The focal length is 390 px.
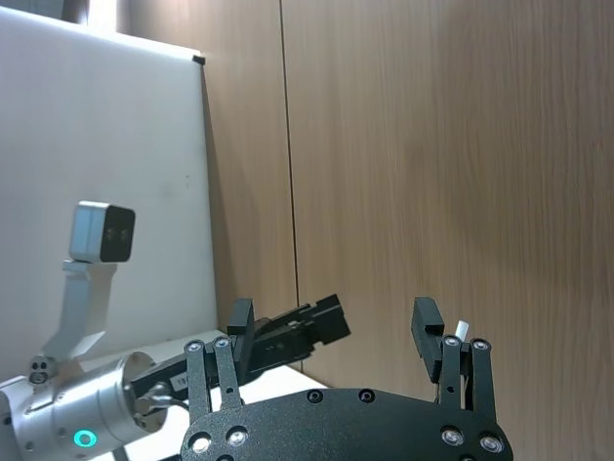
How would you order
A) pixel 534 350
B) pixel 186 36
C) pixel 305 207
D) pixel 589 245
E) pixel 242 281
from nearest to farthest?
pixel 589 245 → pixel 534 350 → pixel 305 207 → pixel 242 281 → pixel 186 36

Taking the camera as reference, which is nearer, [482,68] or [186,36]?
[482,68]

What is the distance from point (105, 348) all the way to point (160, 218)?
0.949 ft

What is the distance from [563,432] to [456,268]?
6.88 inches

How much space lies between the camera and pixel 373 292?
0.52 metres

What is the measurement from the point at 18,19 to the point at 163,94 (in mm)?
266

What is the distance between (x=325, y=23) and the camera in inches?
21.63

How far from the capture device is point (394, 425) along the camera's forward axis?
107mm

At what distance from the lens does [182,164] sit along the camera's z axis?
2.874ft

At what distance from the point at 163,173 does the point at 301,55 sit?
42.1 cm

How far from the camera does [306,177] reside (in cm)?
62.2

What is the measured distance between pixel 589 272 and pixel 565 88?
156mm

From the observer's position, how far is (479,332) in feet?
1.32

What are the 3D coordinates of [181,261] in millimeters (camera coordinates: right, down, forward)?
(-289, 71, 883)

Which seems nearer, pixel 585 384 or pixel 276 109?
pixel 585 384

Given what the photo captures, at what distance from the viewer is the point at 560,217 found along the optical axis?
0.33 meters

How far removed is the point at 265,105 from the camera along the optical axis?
2.302 ft

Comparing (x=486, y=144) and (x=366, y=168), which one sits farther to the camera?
(x=366, y=168)

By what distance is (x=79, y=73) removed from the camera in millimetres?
730

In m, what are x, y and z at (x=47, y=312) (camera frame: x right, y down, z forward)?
(-0.485, 0.152, 0.713)

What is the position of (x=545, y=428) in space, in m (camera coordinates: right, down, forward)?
(0.224, 0.186, 0.357)

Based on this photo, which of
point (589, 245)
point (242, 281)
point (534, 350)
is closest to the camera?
point (589, 245)

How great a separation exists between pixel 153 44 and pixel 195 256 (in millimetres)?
479
